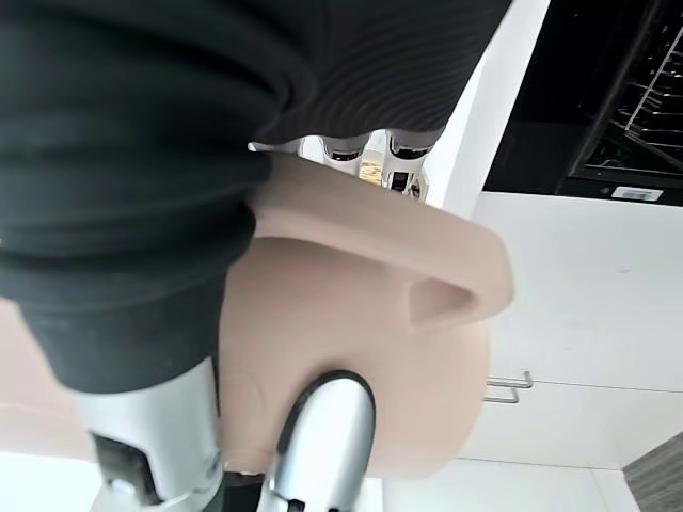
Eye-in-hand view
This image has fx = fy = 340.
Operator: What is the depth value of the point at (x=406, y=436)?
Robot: 11.7 cm
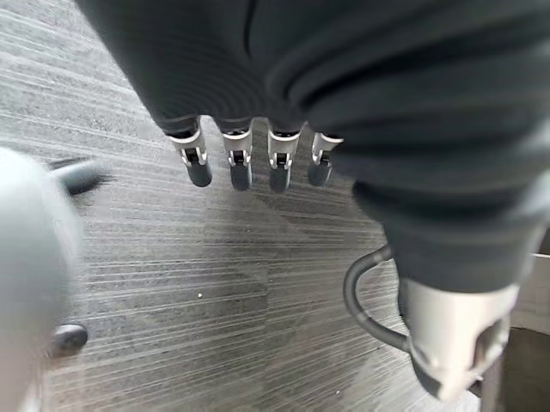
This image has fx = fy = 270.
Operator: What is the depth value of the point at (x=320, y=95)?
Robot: 6.4 cm
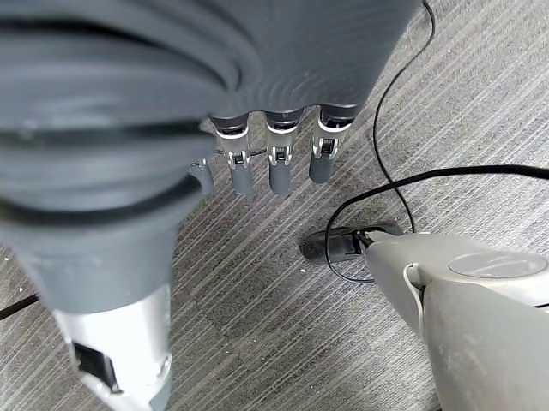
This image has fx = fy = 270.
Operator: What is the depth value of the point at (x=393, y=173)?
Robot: 52.2 cm
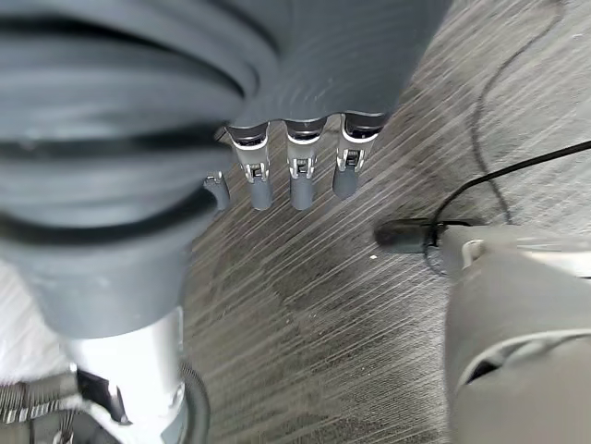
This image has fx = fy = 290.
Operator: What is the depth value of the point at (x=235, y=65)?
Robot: 5.3 cm
